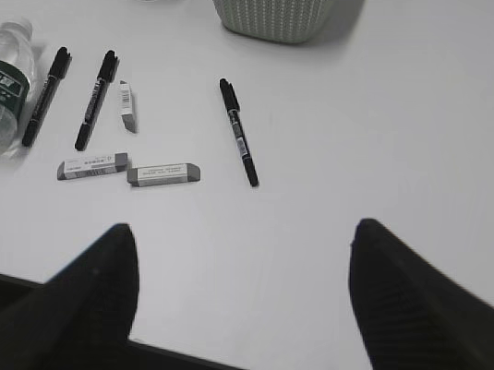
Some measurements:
The gap between the jaw tips and the black pen @ (233,106) is about 35 cm.
The horizontal offset in the image from the tool tip to the eraser @ (171,173) is 6 cm to the left.
Along where the gripper points, the separation between its tips and the eraser @ (171,173) is 27 cm.
